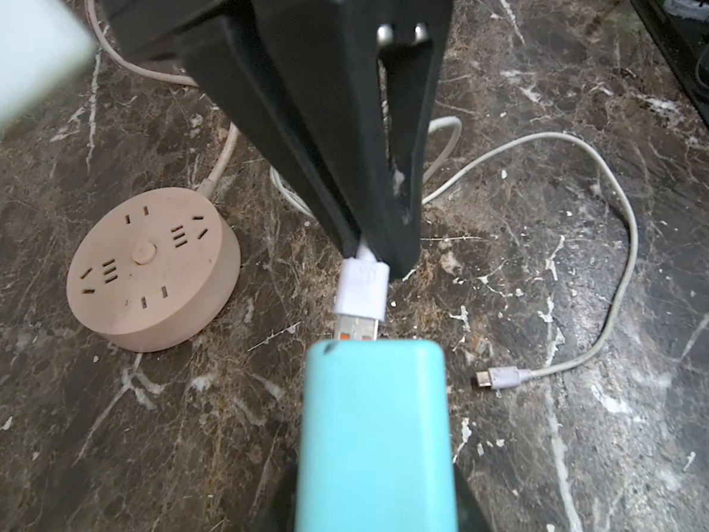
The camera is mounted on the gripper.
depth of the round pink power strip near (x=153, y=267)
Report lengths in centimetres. 25.0
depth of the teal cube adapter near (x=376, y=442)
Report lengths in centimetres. 6.7
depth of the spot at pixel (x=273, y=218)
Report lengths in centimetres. 29.1
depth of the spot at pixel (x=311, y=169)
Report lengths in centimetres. 10.6
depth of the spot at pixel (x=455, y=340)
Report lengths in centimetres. 22.7
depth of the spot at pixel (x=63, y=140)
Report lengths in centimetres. 37.6
